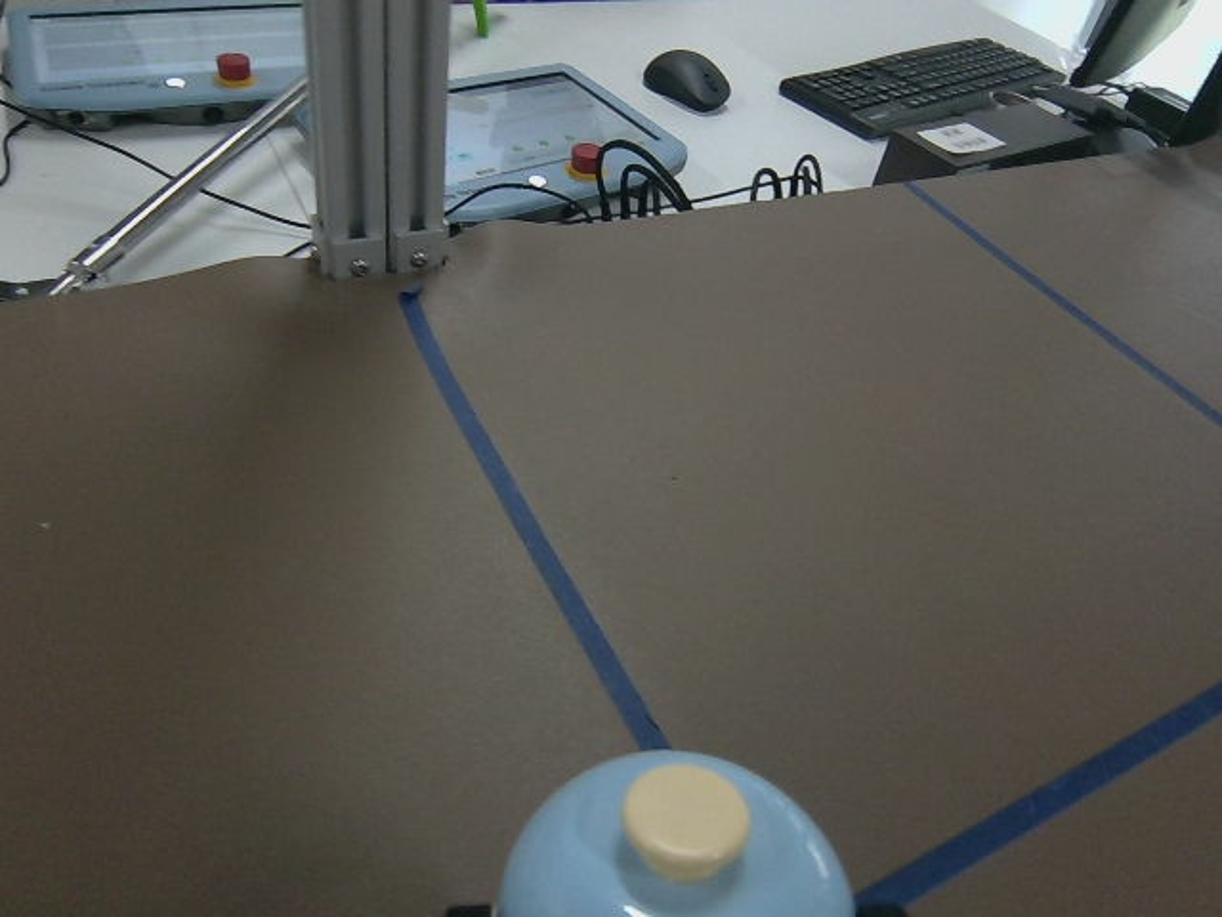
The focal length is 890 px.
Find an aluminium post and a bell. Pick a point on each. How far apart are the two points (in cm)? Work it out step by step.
Aluminium post: at (377, 136), depth: about 38.9 cm
Bell: at (673, 860), depth: about 14.2 cm
Offset in the image plane: about 23.5 cm
Depth offset = 38.9 - 14.2 = 24.7 cm
Distance = sqrt(offset in the image plane^2 + depth offset^2) = sqrt(23.5^2 + 24.7^2) = 34.1 cm
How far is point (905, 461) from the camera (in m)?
0.364
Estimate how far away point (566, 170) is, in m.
0.702
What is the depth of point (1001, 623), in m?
0.307
